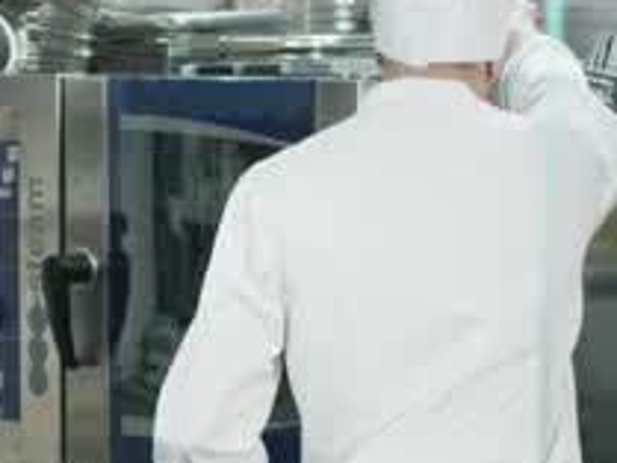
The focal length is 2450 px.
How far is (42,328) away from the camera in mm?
3474

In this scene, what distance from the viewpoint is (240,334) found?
2456 millimetres

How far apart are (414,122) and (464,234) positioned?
0.13 m

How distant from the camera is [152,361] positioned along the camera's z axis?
337 cm

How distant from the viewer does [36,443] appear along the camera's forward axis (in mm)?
3498

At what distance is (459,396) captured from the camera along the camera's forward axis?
94.2 inches

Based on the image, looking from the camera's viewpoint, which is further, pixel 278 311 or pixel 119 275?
pixel 119 275

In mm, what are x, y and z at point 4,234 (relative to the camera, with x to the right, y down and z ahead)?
(-439, 4, 3521)

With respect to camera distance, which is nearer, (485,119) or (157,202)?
(485,119)

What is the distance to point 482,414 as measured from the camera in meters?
2.39

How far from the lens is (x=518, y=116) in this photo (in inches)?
100

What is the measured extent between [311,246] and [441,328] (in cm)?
15

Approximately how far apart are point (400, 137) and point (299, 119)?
0.68m

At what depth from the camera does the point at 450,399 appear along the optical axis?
94.3 inches

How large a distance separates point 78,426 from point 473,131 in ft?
3.72

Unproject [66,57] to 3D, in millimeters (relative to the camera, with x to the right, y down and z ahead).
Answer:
(-356, -257, 3599)

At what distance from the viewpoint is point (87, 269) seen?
11.1ft

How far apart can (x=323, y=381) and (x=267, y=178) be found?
0.70ft

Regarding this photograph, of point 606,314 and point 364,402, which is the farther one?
point 606,314

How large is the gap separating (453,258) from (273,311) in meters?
0.19

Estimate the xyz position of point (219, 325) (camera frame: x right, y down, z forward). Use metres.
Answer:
(-0.09, 0.09, 2.46)
